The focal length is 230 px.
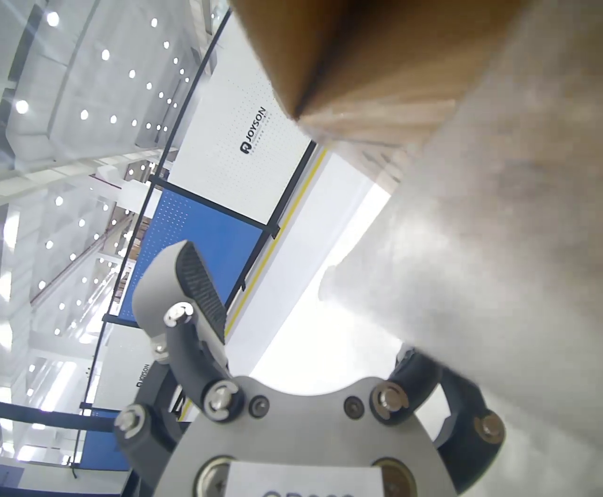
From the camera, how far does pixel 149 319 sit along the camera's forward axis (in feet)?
0.253

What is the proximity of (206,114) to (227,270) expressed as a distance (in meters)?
1.447

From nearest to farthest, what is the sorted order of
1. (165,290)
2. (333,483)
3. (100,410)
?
(333,483) → (165,290) → (100,410)

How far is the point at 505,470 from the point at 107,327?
9.998ft

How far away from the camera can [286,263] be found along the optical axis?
1.893m

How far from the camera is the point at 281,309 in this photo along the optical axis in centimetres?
168.4

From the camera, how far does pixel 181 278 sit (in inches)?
3.36

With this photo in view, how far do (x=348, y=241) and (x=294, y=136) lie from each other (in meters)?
2.006

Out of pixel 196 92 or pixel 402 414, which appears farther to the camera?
pixel 196 92

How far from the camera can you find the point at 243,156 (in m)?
1.939

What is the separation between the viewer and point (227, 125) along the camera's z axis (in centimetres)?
180.2

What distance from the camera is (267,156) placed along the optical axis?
2.013 metres

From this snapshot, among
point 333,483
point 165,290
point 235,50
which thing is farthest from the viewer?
point 235,50

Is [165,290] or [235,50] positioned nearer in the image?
[165,290]

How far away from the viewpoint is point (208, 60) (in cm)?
163.9

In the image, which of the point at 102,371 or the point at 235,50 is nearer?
the point at 235,50

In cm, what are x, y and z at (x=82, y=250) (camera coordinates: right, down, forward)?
(-406.8, 2.7, 386.2)

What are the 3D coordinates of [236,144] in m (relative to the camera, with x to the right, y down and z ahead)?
(-0.592, -0.883, 1.882)

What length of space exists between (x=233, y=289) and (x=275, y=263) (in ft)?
2.491

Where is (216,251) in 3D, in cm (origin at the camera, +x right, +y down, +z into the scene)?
(-88.8, 2.3, 222.1)

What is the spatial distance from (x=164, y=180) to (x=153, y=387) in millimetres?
2164

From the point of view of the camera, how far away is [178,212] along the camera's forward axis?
193.7cm

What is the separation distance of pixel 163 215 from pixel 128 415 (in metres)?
2.217
